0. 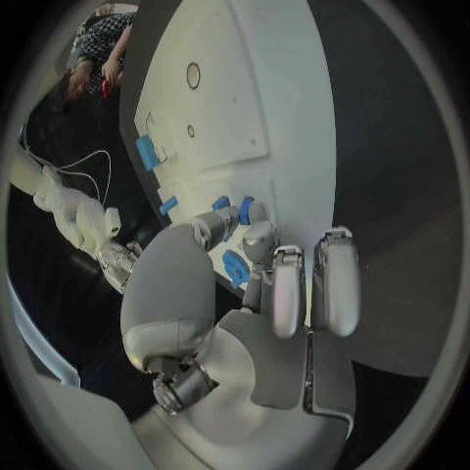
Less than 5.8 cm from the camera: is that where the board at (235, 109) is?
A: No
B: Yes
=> A
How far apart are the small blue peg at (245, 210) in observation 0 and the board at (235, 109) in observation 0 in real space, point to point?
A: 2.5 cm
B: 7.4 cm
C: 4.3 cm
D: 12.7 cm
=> B
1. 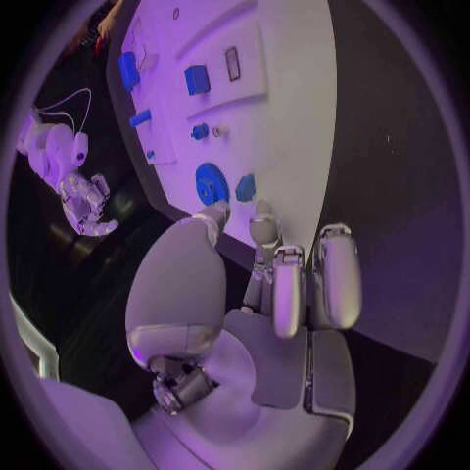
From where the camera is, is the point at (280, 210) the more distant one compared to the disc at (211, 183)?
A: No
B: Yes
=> A
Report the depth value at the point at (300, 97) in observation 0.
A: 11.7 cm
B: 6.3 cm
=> B
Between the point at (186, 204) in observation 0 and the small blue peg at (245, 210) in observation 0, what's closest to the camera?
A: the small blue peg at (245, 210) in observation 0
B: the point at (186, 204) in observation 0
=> A
